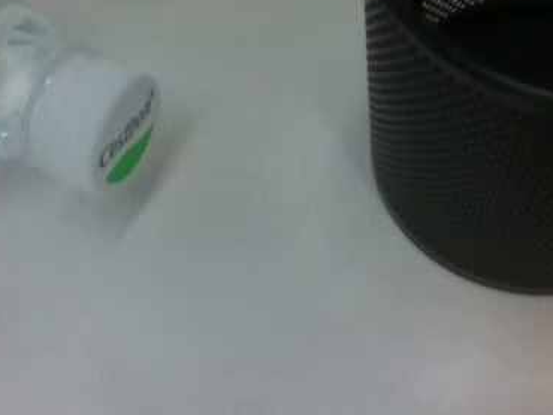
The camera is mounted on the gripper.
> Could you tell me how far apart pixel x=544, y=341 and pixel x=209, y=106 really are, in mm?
It's about 105 mm.
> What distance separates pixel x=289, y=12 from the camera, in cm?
Roughly 25.5 cm.
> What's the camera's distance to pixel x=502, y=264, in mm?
Estimated at 205 mm.
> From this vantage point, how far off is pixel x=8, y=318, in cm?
Depth: 23.3 cm.
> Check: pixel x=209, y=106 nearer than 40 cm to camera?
yes
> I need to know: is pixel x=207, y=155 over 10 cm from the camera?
yes
